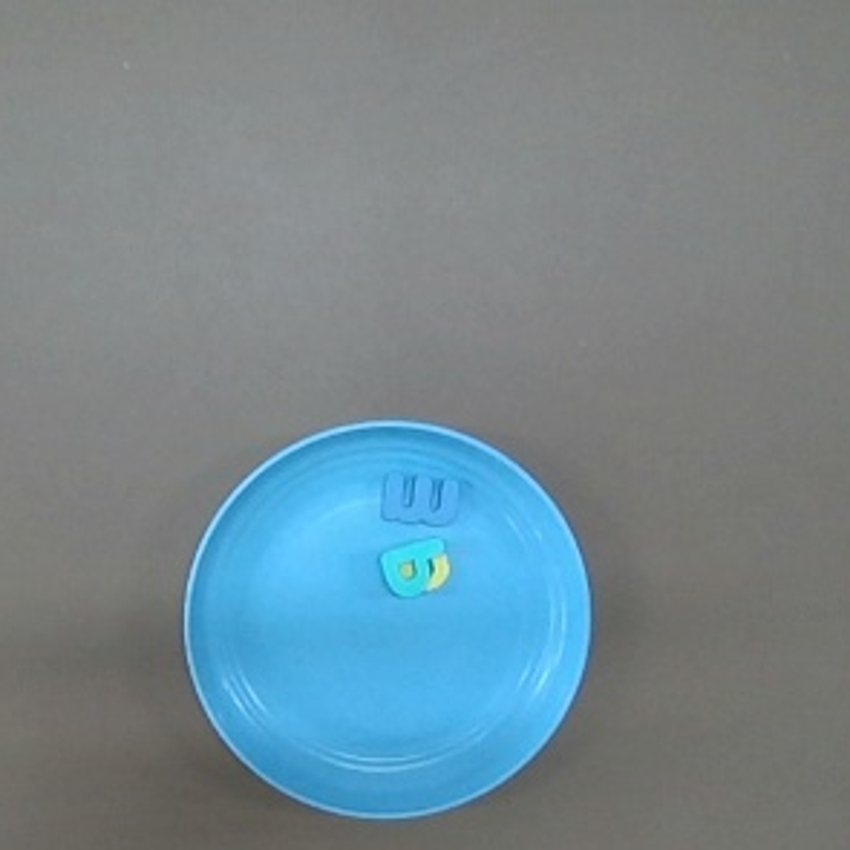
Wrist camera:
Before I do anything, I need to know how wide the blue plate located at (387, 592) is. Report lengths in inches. 7.7 inches
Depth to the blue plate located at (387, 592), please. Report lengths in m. 0.560 metres
